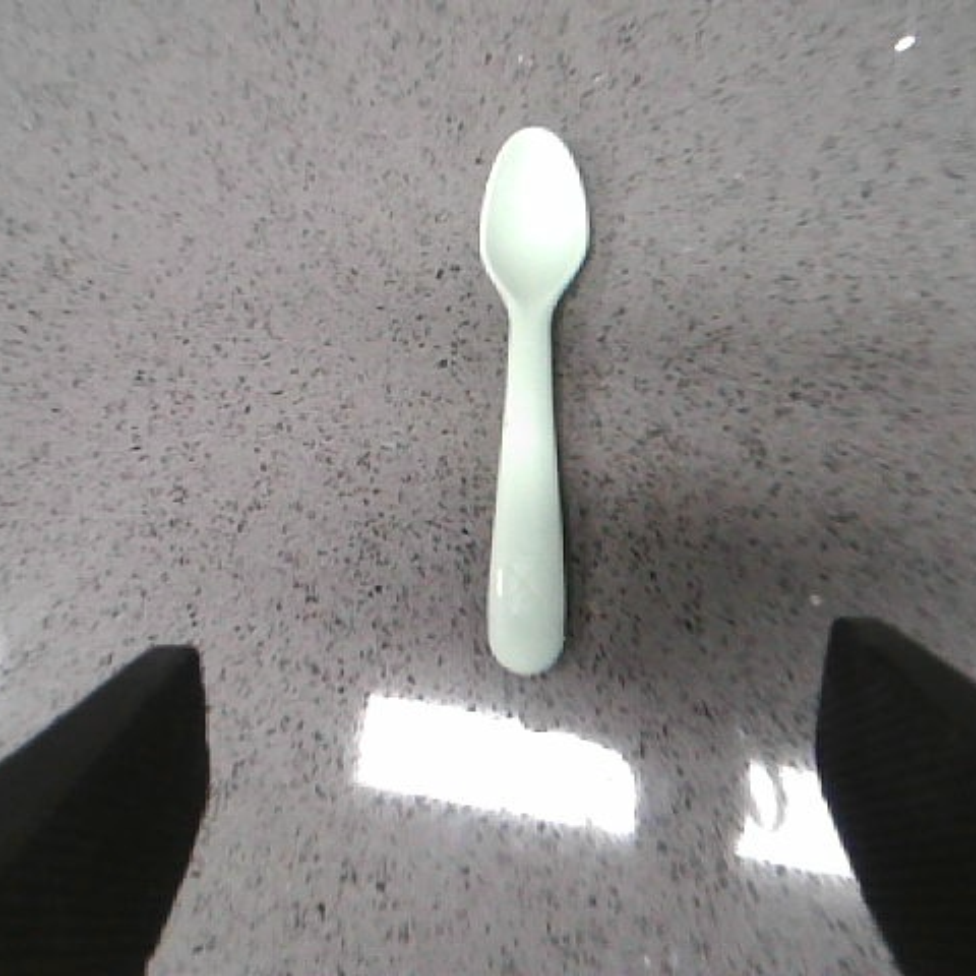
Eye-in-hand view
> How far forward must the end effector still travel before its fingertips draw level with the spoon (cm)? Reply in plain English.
20.3 cm along the approach axis.
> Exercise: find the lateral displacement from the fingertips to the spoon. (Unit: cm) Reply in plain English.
Something like 1.0 cm to the right.
